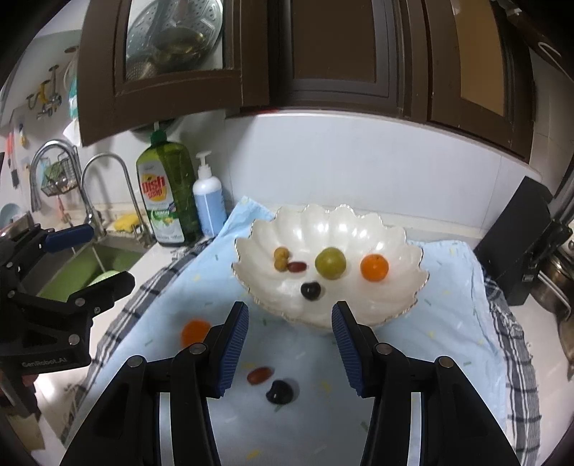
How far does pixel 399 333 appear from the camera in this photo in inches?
10.20

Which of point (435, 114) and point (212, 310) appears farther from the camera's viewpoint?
point (435, 114)

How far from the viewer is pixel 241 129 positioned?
0.382 m

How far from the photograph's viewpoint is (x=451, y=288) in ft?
1.029

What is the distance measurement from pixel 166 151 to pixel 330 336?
1.361ft

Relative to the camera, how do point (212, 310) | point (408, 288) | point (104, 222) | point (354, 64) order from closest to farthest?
point (408, 288) < point (212, 310) < point (354, 64) < point (104, 222)

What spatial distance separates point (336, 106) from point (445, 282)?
43.0 centimetres

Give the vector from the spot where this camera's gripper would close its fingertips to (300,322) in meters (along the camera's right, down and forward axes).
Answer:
(0.009, 0.038, 0.080)

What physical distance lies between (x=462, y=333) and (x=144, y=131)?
0.765 m

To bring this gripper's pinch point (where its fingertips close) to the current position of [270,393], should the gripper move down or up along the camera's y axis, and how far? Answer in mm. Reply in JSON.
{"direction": "down", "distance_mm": 114}

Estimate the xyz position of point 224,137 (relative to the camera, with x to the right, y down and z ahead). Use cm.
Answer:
(-13.5, -22.2, 39.7)

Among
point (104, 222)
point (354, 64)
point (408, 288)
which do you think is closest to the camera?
point (408, 288)

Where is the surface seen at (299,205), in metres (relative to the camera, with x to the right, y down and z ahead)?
(0.020, -0.085, 0.458)

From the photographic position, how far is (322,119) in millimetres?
348

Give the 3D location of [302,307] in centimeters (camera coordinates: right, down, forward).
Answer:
(1.7, 8.4, 30.1)

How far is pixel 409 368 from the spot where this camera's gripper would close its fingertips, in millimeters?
79

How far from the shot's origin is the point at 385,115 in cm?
37.0

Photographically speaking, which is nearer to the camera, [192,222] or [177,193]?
[177,193]

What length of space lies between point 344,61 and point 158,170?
483mm

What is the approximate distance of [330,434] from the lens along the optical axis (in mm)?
161

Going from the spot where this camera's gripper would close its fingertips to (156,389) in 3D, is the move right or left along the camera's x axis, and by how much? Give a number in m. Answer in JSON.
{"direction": "left", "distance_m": 0.052}

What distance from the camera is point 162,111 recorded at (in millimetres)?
240

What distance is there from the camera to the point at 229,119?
373 mm

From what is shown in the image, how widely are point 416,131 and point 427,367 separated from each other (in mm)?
402

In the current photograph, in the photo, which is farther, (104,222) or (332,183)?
(104,222)

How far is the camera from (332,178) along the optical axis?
1.346 ft

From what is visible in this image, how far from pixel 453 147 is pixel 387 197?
0.181m
